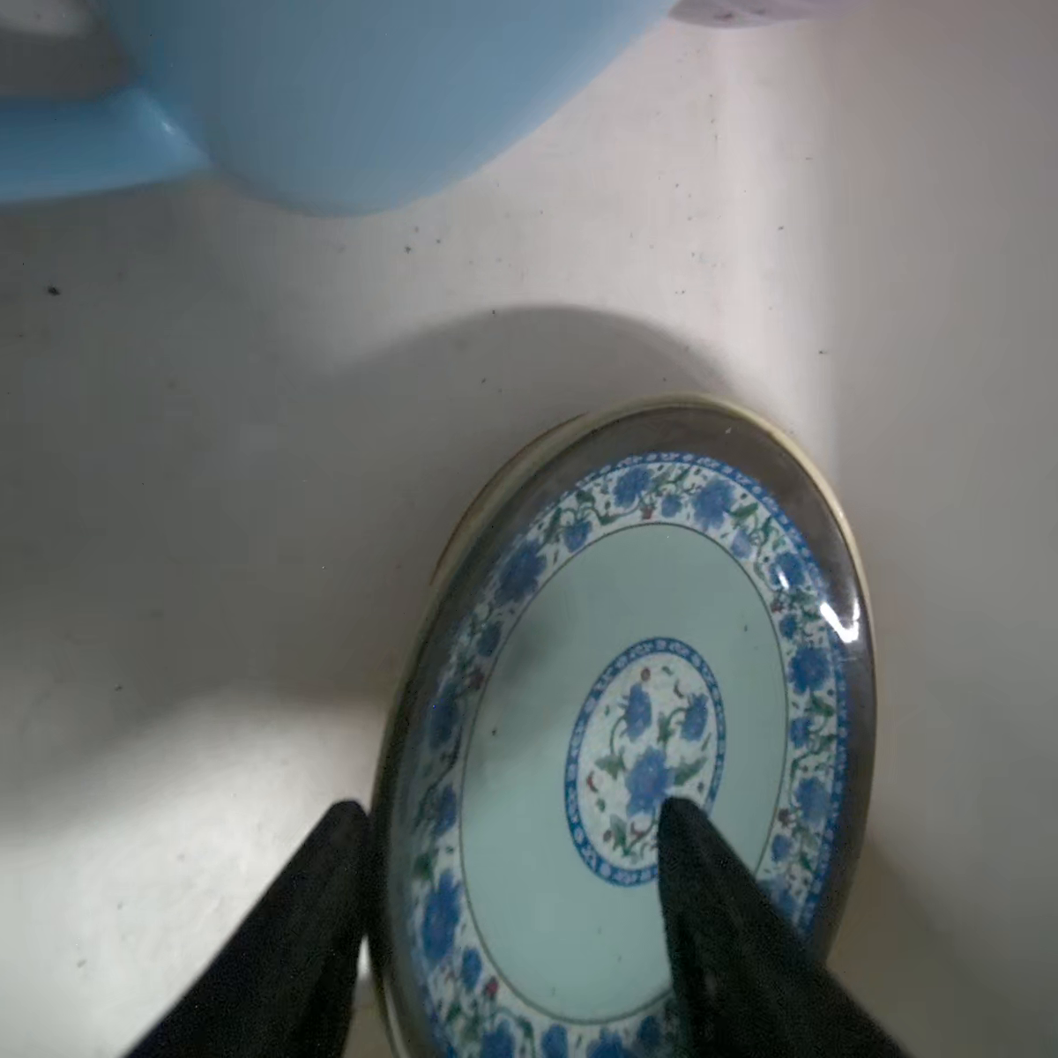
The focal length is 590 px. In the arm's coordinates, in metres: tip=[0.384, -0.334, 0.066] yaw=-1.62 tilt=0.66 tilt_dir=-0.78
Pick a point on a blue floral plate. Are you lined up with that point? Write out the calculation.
Blue floral plate: at (618, 642)
Going straight down, the gripper lands at: (464, 785)
Offset right in the picture ≈ 0.040 m
Offset up in the picture ≈ 0.020 m
Picture right, in the arm's axes = (cos(yaw), sin(yaw)) = (cos(-1.62), sin(-1.62)) = (-0.049, -0.999)
Picture up, in the arm's axes = (-sin(yaw), cos(yaw)) = (0.999, -0.049)
Move = offset right × picture right + offset up × picture up = 0.040 × (-0.049, -0.999) + 0.020 × (0.999, -0.049) = (0.018, -0.041) m
Target = tip + move = (0.384, -0.334) + (0.018, -0.041) = (0.402, -0.375) m
Distance to move = √(0.018² + (-0.041)²) = 0.045 m
Lined up (within 0.02 m)? 0.045 ≥ 0.02, so no
